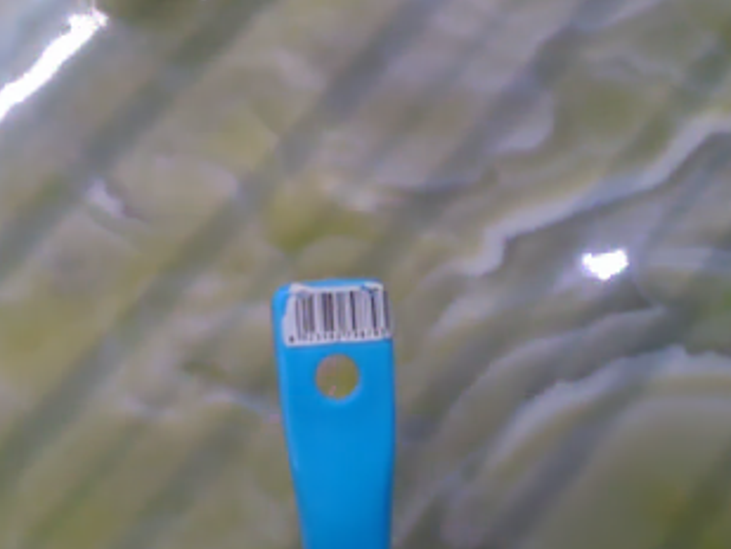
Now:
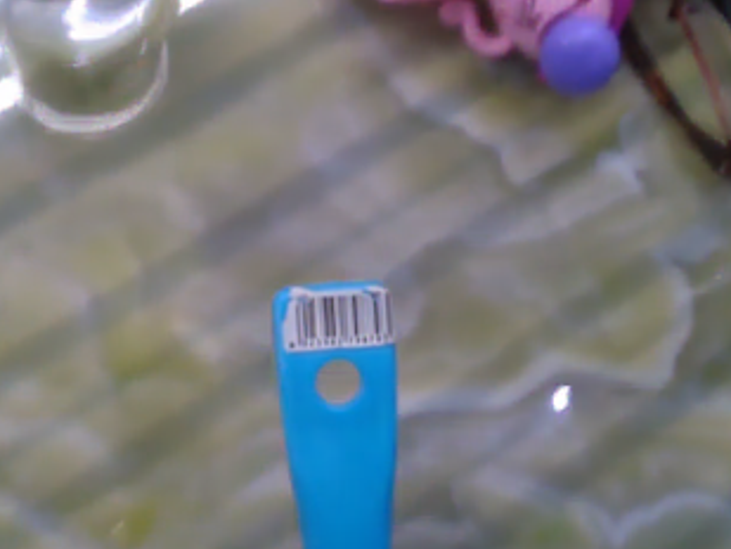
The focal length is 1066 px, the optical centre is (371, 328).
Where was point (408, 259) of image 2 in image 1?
[529, 63]
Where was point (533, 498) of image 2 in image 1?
[711, 264]
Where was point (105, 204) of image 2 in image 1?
[226, 85]
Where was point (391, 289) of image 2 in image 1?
[521, 97]
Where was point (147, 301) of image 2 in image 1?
[294, 168]
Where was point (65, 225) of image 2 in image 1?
[195, 116]
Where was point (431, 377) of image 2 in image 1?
[581, 173]
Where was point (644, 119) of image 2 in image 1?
out of view
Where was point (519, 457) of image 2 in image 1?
[687, 227]
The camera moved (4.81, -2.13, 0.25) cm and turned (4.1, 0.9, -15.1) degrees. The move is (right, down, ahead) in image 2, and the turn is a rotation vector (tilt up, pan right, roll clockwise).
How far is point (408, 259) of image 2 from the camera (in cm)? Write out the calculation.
In image 1: (529, 63)
Lens distortion: small
Corrected for the turn = (529, 63) rotated by (-4.1, -0.9, 15.1) degrees = (563, 189)
Disparity in x = 563 - 408 = 155 px
Pixels from centre = 563 - 371 = 192 px
Depth = (focal length * move right - pixels from centre * move ahead) / disparity = (1066 * 4.81 - 192 * 0.25) / 155 = (5127.46 - 48) / 155 = 5079.46 / 155 = 32.8 cm
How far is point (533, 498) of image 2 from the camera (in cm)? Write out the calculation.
In image 1: (711, 264)
Lens distortion: small
Corrected for the turn = (711, 264) rotated by (-4.1, -0.9, 15.1) degrees = (688, 428)
Disparity in x = 688 - 533 = 155 px
Pixels from centre = 688 - 371 = 317 px
Depth = (focal length * move right - pixels from centre * move ahead) / disparity = (1066 * 4.81 - 317 * 0.25) / 155 = (5127.46 - 79.25) / 155 = 5048.21 / 155 = 32.6 cm
